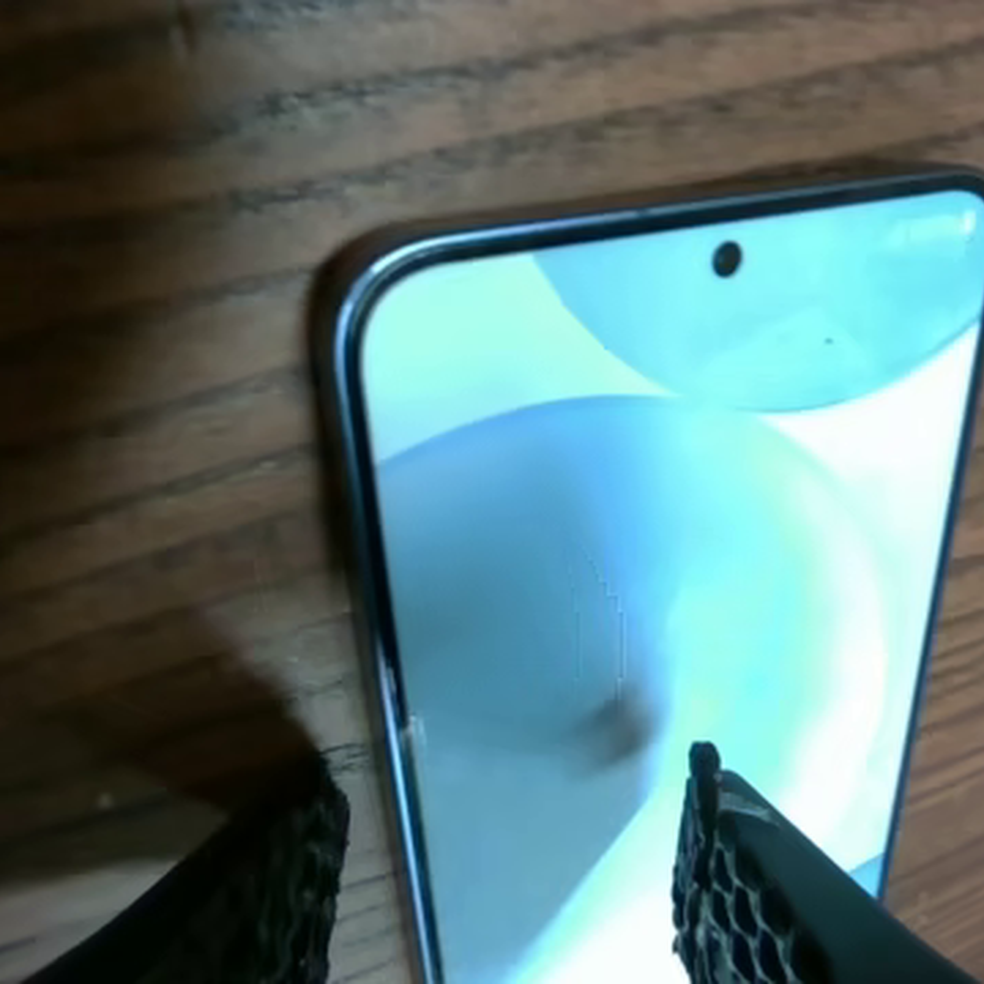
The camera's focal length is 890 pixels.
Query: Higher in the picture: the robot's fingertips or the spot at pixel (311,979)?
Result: the robot's fingertips
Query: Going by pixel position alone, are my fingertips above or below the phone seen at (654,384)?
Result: below
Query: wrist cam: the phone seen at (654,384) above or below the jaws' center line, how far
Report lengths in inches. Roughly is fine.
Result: 2 up
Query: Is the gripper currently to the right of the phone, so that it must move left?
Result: no
